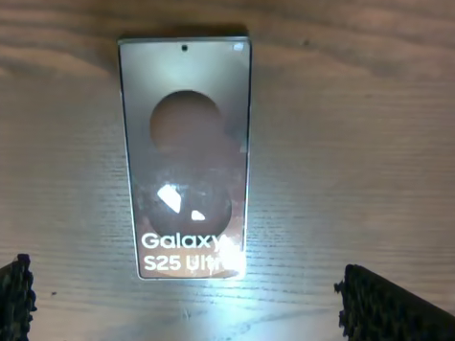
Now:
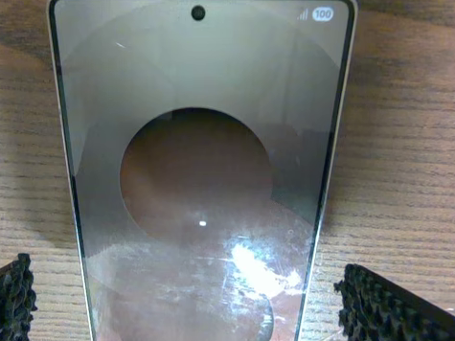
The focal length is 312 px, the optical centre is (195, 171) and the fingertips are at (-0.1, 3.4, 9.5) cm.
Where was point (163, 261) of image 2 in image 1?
[171, 170]
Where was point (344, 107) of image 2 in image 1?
[253, 87]
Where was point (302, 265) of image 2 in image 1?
[243, 171]
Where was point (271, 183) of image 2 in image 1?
[222, 128]
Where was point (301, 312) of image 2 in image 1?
[245, 198]
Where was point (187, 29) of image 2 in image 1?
[179, 55]
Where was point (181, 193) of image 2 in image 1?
[179, 135]
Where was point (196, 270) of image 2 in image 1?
[188, 175]
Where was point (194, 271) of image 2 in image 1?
[187, 175]
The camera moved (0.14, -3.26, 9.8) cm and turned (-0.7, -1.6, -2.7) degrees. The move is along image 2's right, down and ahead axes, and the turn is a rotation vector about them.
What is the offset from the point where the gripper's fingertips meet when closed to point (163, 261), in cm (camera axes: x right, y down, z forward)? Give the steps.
In image 1: (171, 170)
Lens distortion: small
Corrected for the turn = (171, 170) rotated by (0.7, 1.6, 2.7) degrees = (180, 165)
Parallax in y = 165 - 261 = -96 px
Pixels from centre = 165 - 171 = -6 px
Depth = (focal length × move down - pixels from centre × move ahead) / parallax = (312 × (-3.26) - (-6) × 9.8) / (-96) = (-1017.12 - (-58.8)) / (-96) = -958.32 / (-96) = 10.0 cm
Right of the camera = (x - centre x) × depth / focal length = (163 - 195) × 10.0 / 312 = -1.0 cm
Down from the camera = (y - centre y) × depth / focal length = (261 - 171) × 10.0 / 312 = 2.9 cm
Offset = (right, down, depth) - fingertips = (-1.0, 2.9, 10.0) - (-0.1, 3.4, 9.5) = (-0.9, -0.5, 0.5) cm
Would closing now pinch that exact spot? maybe
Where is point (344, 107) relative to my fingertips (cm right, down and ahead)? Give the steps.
In image 1: (253, 87)
Lens distortion: small
Corrected for the turn = (253, 87) rotated by (0.7, 1.6, 2.7) degrees = (266, 85)
Parallax in x = 266 - 344 = -78 px
Pixels from centre = 266 - 195 = 71 px
Depth = (focal length × move right - pixels from centre × move ahead) / parallax = (312 × 0.14 - 71 × 9.8) / (-78) = (43.68 - 695.8) / (-78) = -652.12 / (-78) = 8.4 cm
Right of the camera = (x - centre x) × depth / focal length = (344 - 195) × 8.4 / 312 = 4.0 cm
Down from the camera = (y - centre y) × depth / focal length = (107 - 171) × 8.4 / 312 = -1.7 cm
Offset = (right, down, depth) - fingertips = (4.0, -1.7, 8.4) - (-0.1, 3.4, 9.5) = (4.1, -5.1, -1.1) cm
Would closing now pinch that exact spot? no
